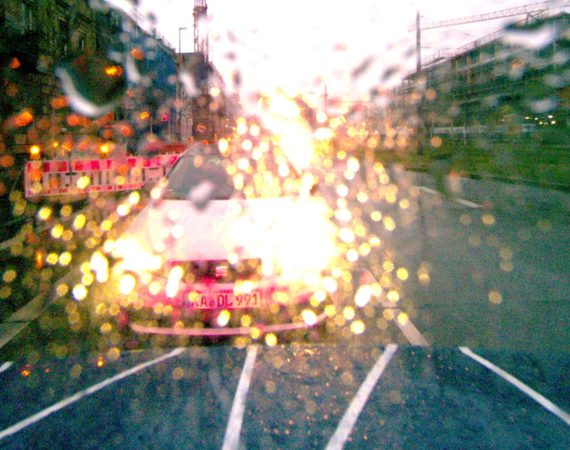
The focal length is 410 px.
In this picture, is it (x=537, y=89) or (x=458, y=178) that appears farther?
(x=537, y=89)

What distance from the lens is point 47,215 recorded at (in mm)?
9579

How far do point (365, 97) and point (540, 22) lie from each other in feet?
149

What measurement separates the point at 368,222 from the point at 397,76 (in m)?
27.2

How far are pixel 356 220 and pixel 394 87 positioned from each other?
26873mm

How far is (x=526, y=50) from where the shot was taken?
66.8 m

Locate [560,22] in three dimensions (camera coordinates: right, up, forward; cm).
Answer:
(4273, 3156, 6182)

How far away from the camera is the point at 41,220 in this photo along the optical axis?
32.9 feet

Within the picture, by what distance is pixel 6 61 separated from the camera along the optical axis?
12550 mm

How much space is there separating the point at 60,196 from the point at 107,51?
1519 cm

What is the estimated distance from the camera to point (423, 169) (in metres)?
15.8

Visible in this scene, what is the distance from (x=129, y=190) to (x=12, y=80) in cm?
812

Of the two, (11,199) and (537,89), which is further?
(537,89)

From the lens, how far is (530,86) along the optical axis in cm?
6983

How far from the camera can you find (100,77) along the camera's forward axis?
22204mm

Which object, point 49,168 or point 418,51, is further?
point 418,51

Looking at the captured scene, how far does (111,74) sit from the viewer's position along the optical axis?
24.3m

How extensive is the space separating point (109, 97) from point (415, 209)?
20.9 metres

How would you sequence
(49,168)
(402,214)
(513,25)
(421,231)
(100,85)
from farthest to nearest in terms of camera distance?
(513,25) > (100,85) > (49,168) > (402,214) > (421,231)

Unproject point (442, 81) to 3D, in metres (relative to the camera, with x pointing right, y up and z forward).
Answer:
(8.73, 8.01, 22.22)

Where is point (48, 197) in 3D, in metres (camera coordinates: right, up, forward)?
(-6.01, 0.72, 10.03)

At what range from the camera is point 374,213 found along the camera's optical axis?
843cm

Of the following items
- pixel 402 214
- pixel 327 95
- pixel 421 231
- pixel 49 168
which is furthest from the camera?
pixel 327 95
